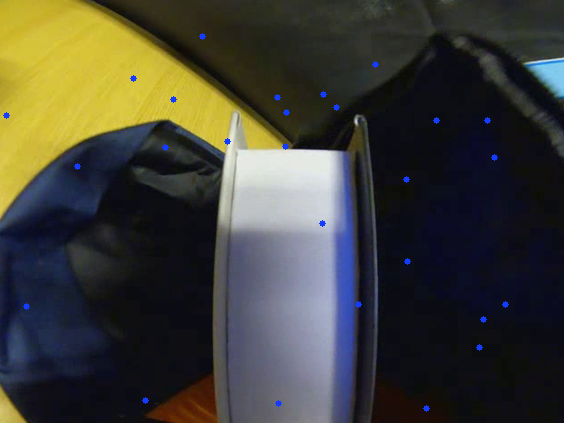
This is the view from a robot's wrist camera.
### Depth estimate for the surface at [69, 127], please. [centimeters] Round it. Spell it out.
seventeen centimetres

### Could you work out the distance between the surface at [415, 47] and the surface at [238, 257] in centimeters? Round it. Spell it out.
thirty-six centimetres

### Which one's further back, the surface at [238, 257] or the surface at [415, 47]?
the surface at [415, 47]

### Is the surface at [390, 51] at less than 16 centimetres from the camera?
no

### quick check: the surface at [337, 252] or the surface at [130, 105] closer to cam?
the surface at [337, 252]

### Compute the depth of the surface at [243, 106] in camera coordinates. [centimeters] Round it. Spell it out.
forty-one centimetres

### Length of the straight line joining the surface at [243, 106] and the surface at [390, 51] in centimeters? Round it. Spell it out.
twenty-three centimetres

